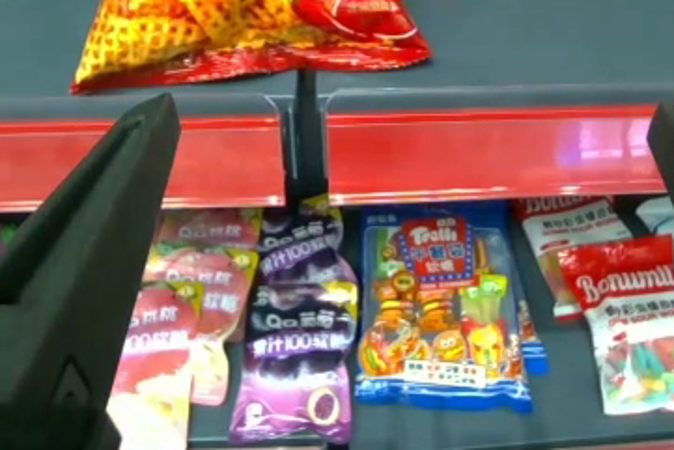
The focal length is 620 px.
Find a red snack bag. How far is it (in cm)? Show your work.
Position in the image: (620, 273)
Edge pixels: (617, 241), (668, 409)
Size in the image = sqrt((668 - 617)^2 + (409 - 241)^2) = 176 px
True size ≈ 17.1 cm
Depth = focal length * true size / size in the image = 620 * 17.1 / 176 = 60.2 cm
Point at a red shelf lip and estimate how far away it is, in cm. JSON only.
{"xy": [491, 154], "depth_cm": 26.5}
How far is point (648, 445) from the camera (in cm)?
57.4
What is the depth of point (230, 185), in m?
0.263
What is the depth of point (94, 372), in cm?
8.4
